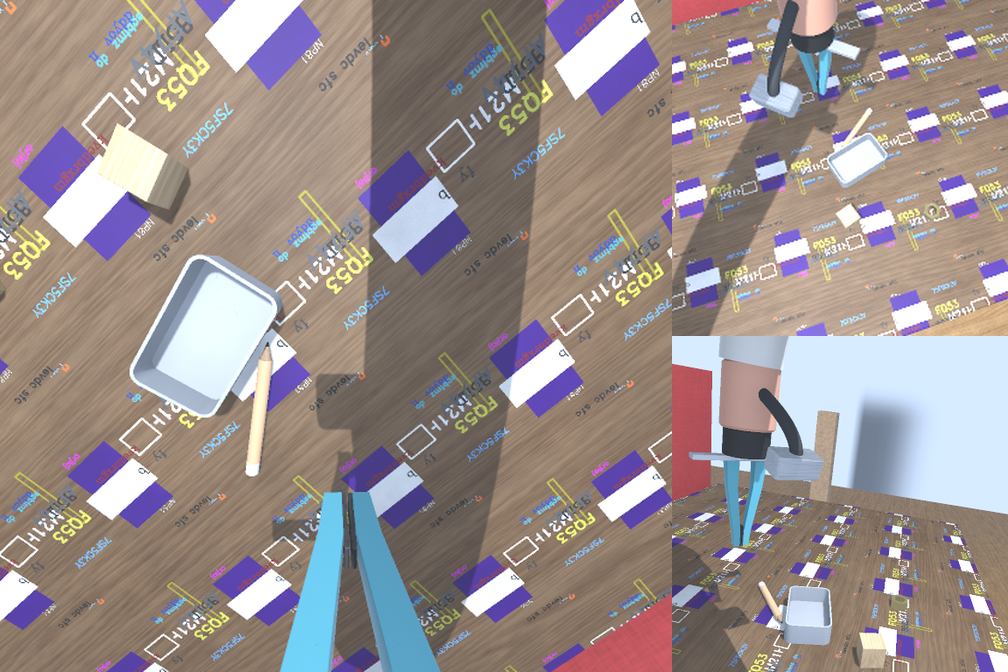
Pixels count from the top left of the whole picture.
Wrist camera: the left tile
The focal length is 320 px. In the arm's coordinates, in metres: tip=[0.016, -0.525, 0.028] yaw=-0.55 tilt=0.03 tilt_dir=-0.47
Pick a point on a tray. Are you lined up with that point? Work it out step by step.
Tray: at (204, 335)
Going straight down, the gripper lands at: (335, 391)
Gap right in the image: about -0.094 m
Gap up in the image: about 0.046 m
Image right, in the arm's axes = (cos(yaw), sin(yaw)) = (cos(-0.55), sin(-0.55)) = (0.853, -0.523)
Image up, in the arm's axes = (-sin(yaw), cos(yaw)) = (0.523, 0.853)
Move = gap right * image right + gap up * image up = -0.094 * (0.853, -0.523) + 0.046 * (0.523, 0.853) = (-0.056, 0.088) m
New position = tip + move = (0.016, -0.525) + (-0.056, 0.088) = (-0.040, -0.437) m
Distance to move = sqrt((-0.056)^2 + 0.088^2) = 0.104 m
Lined up (within 0.02 m)? 0.104 >= 0.02, so no
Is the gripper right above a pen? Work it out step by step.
Pen: at (259, 412)
Going straight down, the gripper lands at: (335, 391)
Gap right in the image: about -0.056 m
Gap up in the image: about -0.011 m
Image right, in the arm's axes = (cos(yaw), sin(yaw)) = (cos(-0.55), sin(-0.55)) = (0.853, -0.523)
Image up, in the arm's axes = (-sin(yaw), cos(yaw)) = (0.523, 0.853)
Move = gap right * image right + gap up * image up = -0.056 * (0.853, -0.523) + (-0.011) * (0.523, 0.853) = (-0.054, 0.020) m
New position = tip + move = (0.016, -0.525) + (-0.054, 0.020) = (-0.038, -0.505) m
Distance to move = sqrt((-0.054)^2 + 0.020^2) = 0.058 m
Lined up (within 0.02 m)? 0.058 >= 0.02, so no
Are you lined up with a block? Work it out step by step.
Block: at (141, 168)
Going straight down, the gripper lands at: (335, 391)
Gap right in the image: about -0.111 m
Gap up in the image: about 0.149 m
Image right, in the arm's axes = (cos(yaw), sin(yaw)) = (cos(-0.55), sin(-0.55)) = (0.853, -0.523)
Image up, in the arm's axes = (-sin(yaw), cos(yaw)) = (0.523, 0.853)
Move = gap right * image right + gap up * image up = -0.111 * (0.853, -0.523) + 0.149 * (0.523, 0.853) = (-0.017, 0.185) m
New position = tip + move = (0.016, -0.525) + (-0.017, 0.185) = (-0.001, -0.340) m
Distance to move = sqrt((-0.017)^2 + 0.185^2) = 0.186 m
Lined up (within 0.02 m)? 0.186 >= 0.02, so no
